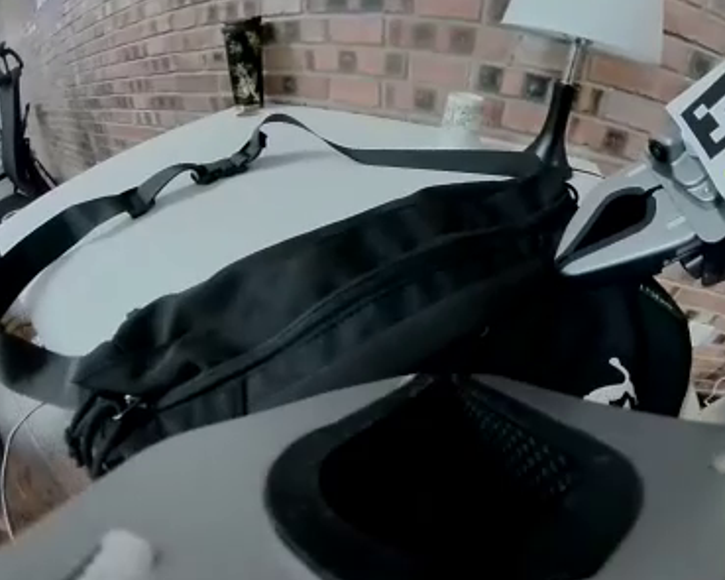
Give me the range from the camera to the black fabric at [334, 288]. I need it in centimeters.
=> 14.8
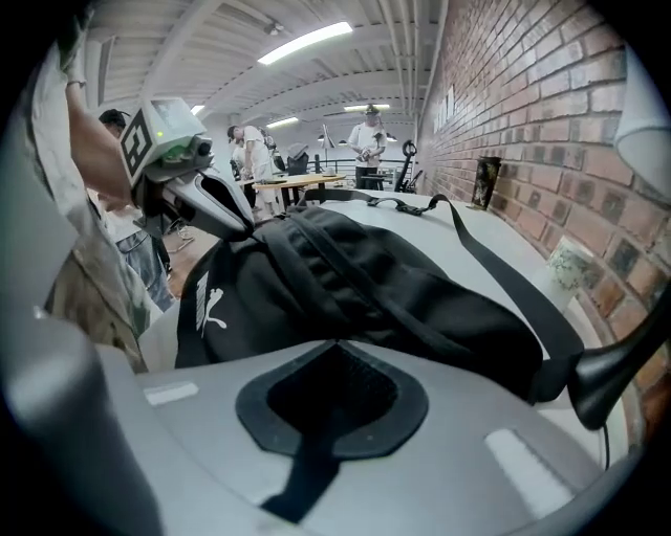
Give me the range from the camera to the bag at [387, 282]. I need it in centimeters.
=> 11.3
